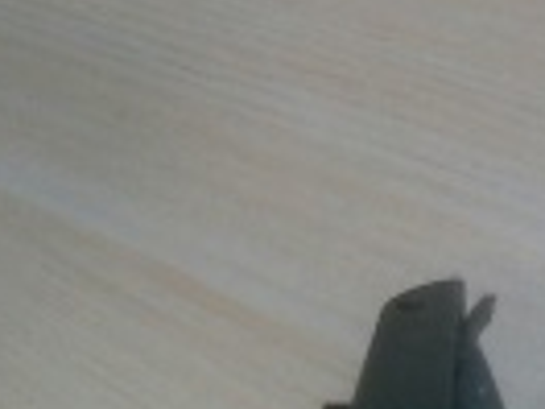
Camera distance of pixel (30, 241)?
approximately 17.1 cm
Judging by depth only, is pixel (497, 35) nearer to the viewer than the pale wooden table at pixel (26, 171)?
yes
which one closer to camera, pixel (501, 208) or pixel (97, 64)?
pixel (501, 208)
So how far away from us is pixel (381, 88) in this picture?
approximately 15.4 cm
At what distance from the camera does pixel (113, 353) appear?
approximately 15.2 cm
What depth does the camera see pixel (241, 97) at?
approximately 16.6 cm
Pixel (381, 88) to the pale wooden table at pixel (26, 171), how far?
approximately 6.8 cm
